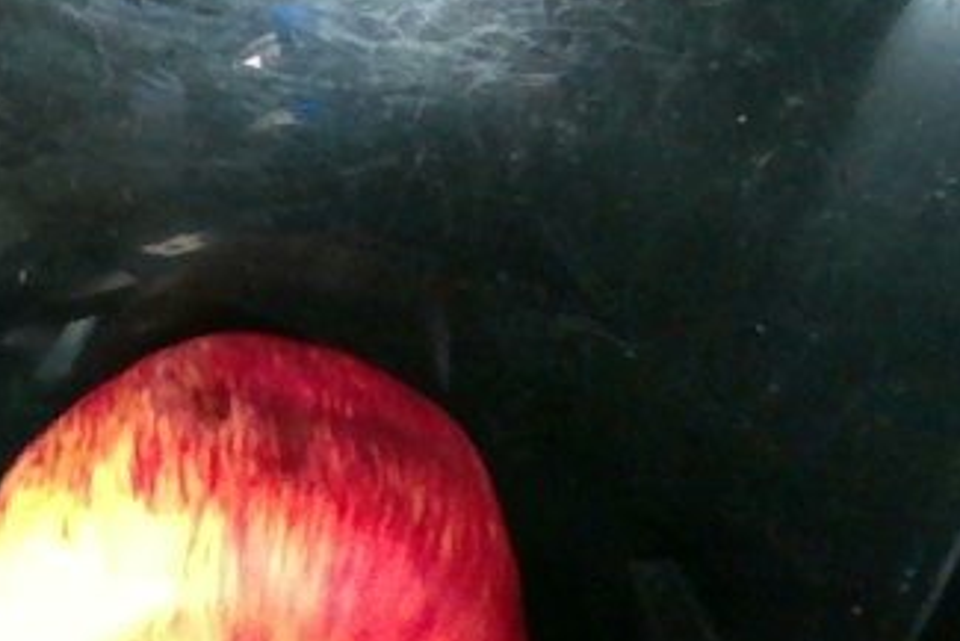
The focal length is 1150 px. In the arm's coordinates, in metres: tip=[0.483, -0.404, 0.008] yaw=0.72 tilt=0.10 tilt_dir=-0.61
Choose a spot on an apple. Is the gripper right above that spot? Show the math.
Apple: pixel (240, 627)
Spot straight below the gripper: (295, 541)
Gap right in the picture ≈ -0.002 m
Gap up in the picture ≈ 0.027 m (measured in the arm's xy plane; from this camera angle, the point appears below the landing spot)
Picture right, in the arm's axes = (cos(yaw), sin(yaw)) = (cos(0.72), sin(0.72)) = (0.752, 0.659)
Picture up, in the arm's axes = (-sin(yaw), cos(yaw)) = (-0.659, 0.752)
Move = gap right · picture right + gap up · picture up = -0.002 · (0.752, 0.659) + 0.027 · (-0.659, 0.752) = (-0.019, 0.019) m
Goal = tip + move = (0.483, -0.404) + (-0.019, 0.019) = (0.464, -0.385) m
Distance to move = √((-0.019)² + 0.019²) = 0.027 m
Lined up (within 0.02 m)? 0.027 ≥ 0.02, so no
